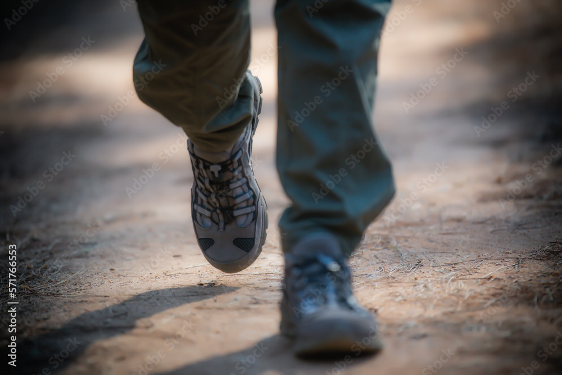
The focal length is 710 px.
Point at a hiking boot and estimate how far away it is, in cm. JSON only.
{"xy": [230, 200], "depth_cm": 102.2}
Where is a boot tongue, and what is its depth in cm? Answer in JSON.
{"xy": [317, 247], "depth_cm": 83.1}
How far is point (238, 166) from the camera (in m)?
1.014
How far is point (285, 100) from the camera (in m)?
0.855
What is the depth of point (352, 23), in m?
0.837
